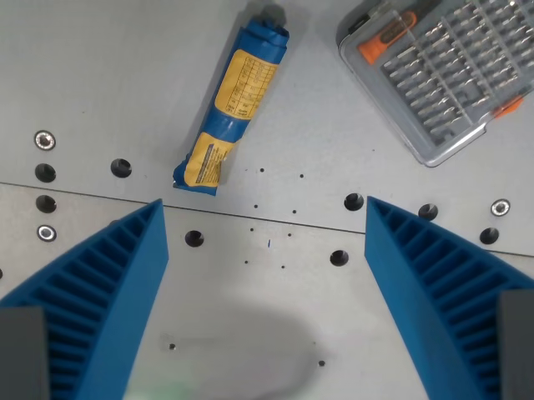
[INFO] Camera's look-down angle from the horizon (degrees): 64°
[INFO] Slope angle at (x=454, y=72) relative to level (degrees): 3°
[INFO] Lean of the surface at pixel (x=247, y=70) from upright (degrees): 71°
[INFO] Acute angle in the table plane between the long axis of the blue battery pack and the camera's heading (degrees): 28°
